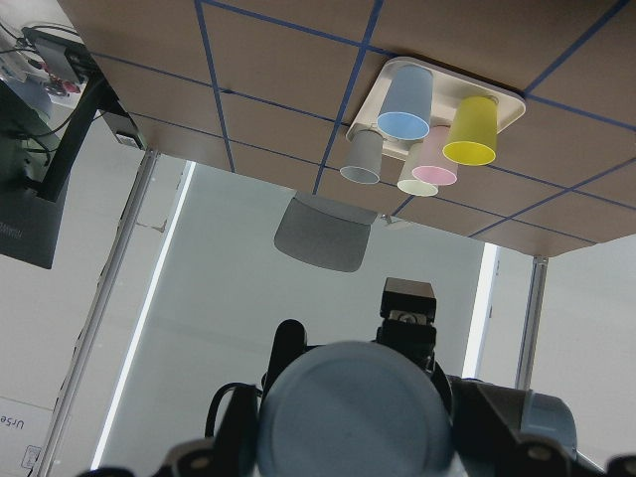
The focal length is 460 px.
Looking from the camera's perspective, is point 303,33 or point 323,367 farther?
point 303,33

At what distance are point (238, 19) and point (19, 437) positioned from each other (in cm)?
240.3

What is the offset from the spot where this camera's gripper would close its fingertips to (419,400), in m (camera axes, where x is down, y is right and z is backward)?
(-0.006, 0.020, 0.014)

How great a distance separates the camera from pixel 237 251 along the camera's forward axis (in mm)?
2490

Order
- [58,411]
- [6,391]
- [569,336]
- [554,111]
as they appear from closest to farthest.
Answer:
[554,111], [58,411], [6,391], [569,336]

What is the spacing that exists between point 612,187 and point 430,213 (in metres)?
0.461

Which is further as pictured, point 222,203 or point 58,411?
point 222,203

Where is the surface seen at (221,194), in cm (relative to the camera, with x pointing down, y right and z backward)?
(-24.2, -54.0, -252.4)

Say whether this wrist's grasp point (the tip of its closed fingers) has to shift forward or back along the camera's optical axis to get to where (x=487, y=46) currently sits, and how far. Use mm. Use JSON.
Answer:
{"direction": "forward", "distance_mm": 424}

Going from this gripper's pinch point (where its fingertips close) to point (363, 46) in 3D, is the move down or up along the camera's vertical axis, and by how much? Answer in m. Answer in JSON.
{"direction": "up", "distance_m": 0.327}

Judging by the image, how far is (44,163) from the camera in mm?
1073

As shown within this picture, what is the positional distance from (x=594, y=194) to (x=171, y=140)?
98.6cm

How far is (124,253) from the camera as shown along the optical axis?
1.242 meters

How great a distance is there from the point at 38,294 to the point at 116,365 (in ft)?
1.734

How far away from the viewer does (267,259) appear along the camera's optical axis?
2502 mm

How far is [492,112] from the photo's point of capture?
681 millimetres

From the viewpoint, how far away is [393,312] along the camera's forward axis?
0.247 metres

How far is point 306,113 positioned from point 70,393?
912 mm

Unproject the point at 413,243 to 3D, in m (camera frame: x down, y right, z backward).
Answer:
(0.030, 0.529, -2.608)

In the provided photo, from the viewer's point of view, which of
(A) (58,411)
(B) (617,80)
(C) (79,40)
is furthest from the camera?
(A) (58,411)

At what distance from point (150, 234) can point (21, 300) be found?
0.699 m

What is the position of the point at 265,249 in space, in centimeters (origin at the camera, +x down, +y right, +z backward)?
(6.2, -29.5, -250.9)

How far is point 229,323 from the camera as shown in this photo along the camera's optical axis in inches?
95.77

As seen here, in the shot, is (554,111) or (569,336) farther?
(569,336)

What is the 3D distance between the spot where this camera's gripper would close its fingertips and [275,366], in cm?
17.6

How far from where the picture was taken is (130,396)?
2330 mm

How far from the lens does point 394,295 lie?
253 millimetres
